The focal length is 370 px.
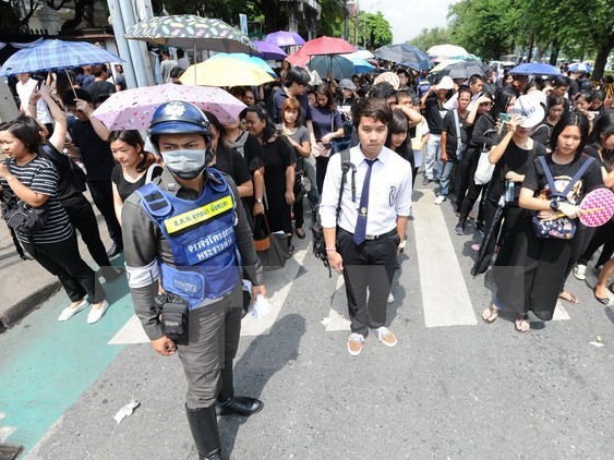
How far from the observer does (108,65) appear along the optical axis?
11.5m

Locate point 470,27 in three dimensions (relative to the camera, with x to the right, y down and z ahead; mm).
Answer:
(20591, -25464, 46595)

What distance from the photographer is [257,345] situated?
11.2 feet

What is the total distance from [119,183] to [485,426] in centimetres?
354

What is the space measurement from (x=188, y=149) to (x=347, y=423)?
83.6 inches

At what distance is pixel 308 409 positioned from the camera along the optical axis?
9.08ft

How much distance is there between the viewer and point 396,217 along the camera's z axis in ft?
9.64

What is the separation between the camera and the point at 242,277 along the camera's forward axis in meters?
2.46

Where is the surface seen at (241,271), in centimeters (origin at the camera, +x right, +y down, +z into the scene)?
(-41, 26, 236)

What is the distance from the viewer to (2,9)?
16.8 metres

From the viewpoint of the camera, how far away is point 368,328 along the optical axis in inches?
135

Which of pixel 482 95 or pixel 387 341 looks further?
pixel 482 95

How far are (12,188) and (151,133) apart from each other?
2.20m

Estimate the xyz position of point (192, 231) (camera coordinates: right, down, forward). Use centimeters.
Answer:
(-57, 1, 188)

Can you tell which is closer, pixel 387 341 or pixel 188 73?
pixel 387 341

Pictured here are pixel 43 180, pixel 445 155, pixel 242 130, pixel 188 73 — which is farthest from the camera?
pixel 445 155

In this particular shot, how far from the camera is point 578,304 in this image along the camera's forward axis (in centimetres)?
383

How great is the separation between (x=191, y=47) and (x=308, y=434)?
4705mm

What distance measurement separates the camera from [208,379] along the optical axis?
2123mm

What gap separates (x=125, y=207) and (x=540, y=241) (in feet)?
10.3

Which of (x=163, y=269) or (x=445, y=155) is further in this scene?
(x=445, y=155)

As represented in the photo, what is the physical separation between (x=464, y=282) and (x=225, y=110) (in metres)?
3.18

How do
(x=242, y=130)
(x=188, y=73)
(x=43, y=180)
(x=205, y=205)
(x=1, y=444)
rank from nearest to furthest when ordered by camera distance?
(x=205, y=205)
(x=1, y=444)
(x=43, y=180)
(x=242, y=130)
(x=188, y=73)
